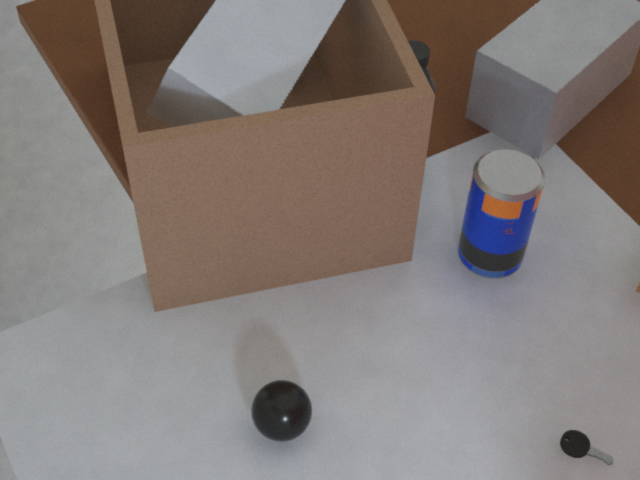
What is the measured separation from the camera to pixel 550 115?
1.026 metres

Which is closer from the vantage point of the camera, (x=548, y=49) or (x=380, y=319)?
(x=380, y=319)

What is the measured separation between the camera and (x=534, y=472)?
833 mm

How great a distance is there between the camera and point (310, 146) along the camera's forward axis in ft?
2.693

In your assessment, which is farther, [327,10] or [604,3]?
[604,3]

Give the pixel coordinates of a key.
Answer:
(581,447)

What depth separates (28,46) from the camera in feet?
7.730

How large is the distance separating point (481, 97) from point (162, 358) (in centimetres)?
45.8

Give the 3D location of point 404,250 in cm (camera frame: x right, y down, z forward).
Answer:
(8.4, 1.0, 96.5)

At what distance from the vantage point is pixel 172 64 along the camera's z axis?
80.9cm

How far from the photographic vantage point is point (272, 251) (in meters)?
0.913

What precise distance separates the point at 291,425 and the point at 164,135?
261 mm

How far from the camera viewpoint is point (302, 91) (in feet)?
3.738

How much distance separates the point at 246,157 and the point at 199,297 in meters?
0.185

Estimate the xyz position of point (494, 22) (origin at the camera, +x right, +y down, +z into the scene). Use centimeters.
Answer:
(22.1, -27.6, 123.7)

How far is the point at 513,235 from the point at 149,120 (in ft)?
1.442

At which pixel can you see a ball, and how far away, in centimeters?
(281, 410), 81.2 centimeters

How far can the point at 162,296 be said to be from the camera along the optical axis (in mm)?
920

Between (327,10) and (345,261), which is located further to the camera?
(345,261)
